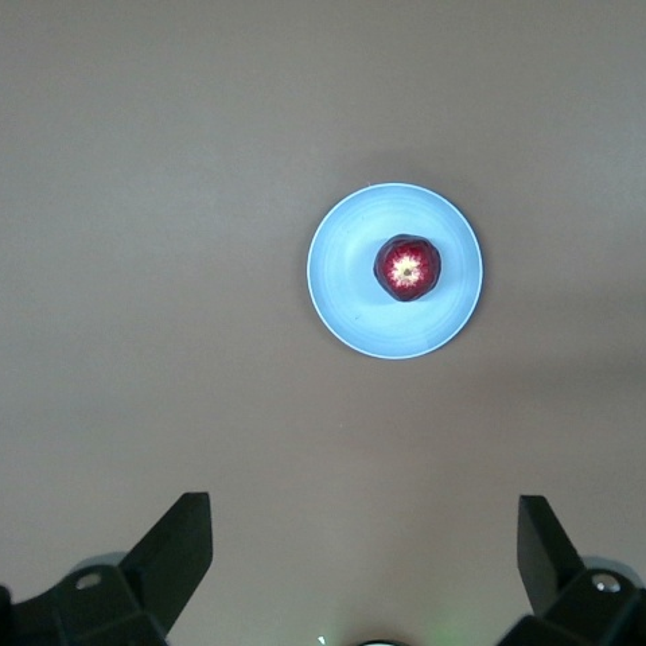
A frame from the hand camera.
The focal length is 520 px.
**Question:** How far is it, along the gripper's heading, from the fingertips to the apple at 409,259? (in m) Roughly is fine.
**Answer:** The forward offset of the apple at 409,259 from the gripper's fingertips along the approach axis is 0.38 meters.

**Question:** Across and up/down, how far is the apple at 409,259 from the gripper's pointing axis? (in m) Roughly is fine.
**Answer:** The sideways and vertical offset from the gripper's axis to the apple at 409,259 is 0.02 meters right and 0.10 meters up.

